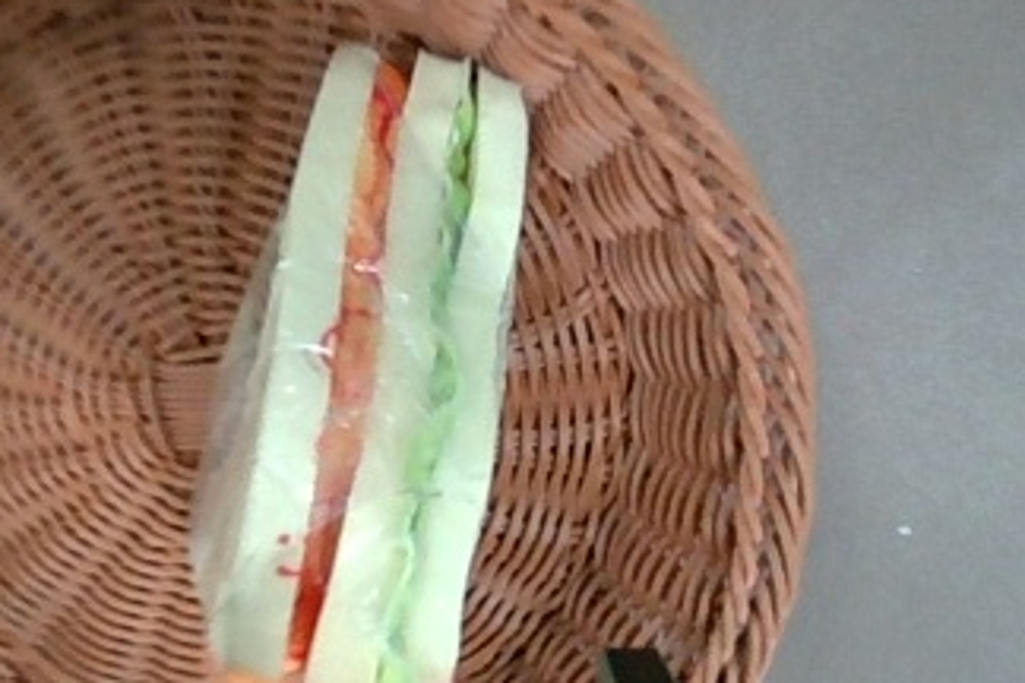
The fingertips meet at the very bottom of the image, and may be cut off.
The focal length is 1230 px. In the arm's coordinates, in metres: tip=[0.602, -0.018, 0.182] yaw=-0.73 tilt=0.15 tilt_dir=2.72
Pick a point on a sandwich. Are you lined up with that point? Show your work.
Sandwich: pixel (371, 396)
Spot straight below the gripper: (322, 475)
Gap right in the picture ≈ 0.008 m
Gap up in the picture ≈ 0.012 m
Picture right, in the arm's axes = (cos(yaw), sin(yaw)) = (cos(-0.73), sin(-0.73)) = (0.745, -0.667)
Picture up, in the arm's axes = (-sin(yaw), cos(yaw)) = (0.667, 0.745)
Move = gap right × picture right + gap up × picture up = 0.008 × (0.745, -0.667) + 0.012 × (0.667, 0.745) = (0.014, 0.004) m
Goal = tip + move = (0.602, -0.018) + (0.014, 0.004) = (0.616, -0.014) m
Length of the move = √(0.014² + 0.004²) = 0.015 m
Lined up (within 0.02 m)? 0.015 < 0.02, so yes
